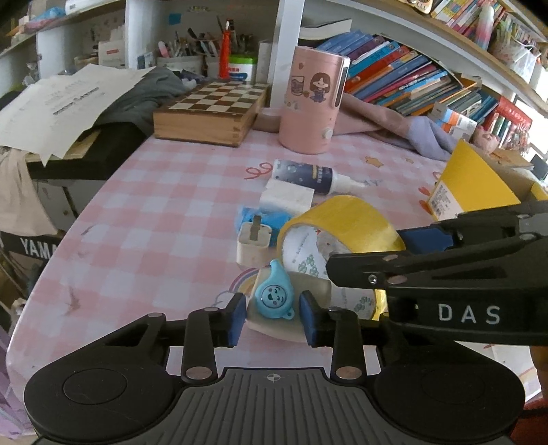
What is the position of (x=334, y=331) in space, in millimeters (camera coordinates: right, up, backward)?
(23, -41, -90)

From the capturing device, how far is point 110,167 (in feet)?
1.07

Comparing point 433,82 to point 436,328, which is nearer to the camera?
point 436,328

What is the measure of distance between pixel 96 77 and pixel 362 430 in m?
0.69

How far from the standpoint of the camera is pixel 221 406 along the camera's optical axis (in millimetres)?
46

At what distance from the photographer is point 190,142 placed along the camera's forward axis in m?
0.38

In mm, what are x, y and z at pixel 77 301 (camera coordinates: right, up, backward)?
(-169, -65, -164)

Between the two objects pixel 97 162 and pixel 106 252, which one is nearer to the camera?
pixel 106 252

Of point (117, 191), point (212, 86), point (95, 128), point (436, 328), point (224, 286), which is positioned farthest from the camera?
point (212, 86)

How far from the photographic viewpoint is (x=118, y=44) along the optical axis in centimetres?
48.9

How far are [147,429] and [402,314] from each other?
0.280ft

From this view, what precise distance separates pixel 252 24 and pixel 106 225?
0.72 meters

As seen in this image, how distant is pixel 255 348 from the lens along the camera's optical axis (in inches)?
6.61

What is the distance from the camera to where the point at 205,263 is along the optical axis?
8.54 inches

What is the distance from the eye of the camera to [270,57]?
0.52 metres

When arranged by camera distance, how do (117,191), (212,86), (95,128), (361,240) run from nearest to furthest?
(361,240), (117,191), (95,128), (212,86)

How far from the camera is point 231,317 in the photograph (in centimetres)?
9.9

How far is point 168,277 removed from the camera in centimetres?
20.0

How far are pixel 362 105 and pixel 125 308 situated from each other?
52.7 cm

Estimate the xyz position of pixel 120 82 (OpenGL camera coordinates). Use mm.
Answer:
(-301, 281, -385)

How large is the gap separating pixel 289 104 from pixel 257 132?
0.09 metres

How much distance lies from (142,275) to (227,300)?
0.257ft

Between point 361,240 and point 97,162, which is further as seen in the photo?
point 97,162
